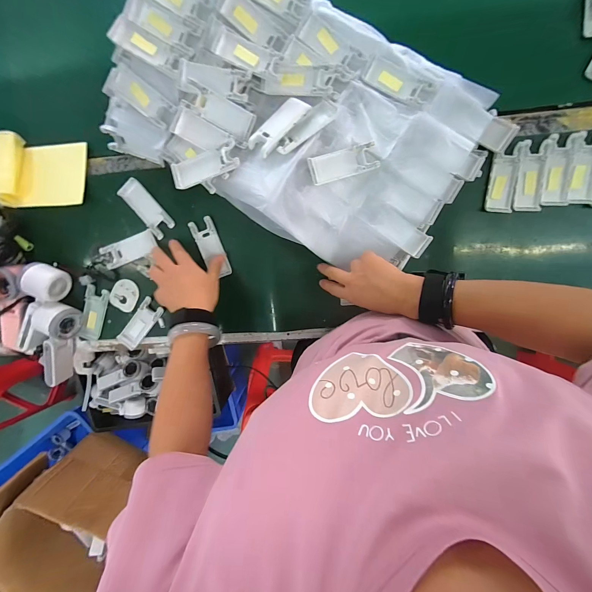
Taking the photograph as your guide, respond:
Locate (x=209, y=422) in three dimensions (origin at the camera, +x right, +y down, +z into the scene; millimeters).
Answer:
(-118, 172, 385)

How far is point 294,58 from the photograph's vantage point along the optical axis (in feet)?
1.359

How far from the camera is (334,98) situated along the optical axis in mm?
421

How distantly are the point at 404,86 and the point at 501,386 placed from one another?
0.435m

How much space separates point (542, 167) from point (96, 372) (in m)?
1.313

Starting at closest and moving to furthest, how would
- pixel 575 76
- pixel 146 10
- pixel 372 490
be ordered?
pixel 372 490, pixel 146 10, pixel 575 76

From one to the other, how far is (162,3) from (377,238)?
1.507ft

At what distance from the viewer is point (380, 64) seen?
16.49 inches

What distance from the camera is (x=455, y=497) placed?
156 mm

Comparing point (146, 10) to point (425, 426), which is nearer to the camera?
point (425, 426)

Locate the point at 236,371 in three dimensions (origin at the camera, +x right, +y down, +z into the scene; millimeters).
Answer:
(-263, 333, 1244)

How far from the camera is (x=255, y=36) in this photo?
16.45 inches

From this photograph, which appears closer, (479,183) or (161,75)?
(161,75)

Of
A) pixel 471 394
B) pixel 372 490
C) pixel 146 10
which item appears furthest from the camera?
pixel 146 10

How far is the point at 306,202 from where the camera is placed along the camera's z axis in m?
0.425

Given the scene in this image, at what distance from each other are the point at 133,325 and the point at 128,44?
446 mm

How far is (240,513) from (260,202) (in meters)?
0.356

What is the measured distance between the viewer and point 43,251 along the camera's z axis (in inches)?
21.22

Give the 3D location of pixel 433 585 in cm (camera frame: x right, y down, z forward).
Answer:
(6.4, 13.5, 13.2)

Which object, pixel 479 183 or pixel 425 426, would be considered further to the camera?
pixel 479 183

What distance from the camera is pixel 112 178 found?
495mm

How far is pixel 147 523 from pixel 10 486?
1025mm

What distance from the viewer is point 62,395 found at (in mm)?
1420
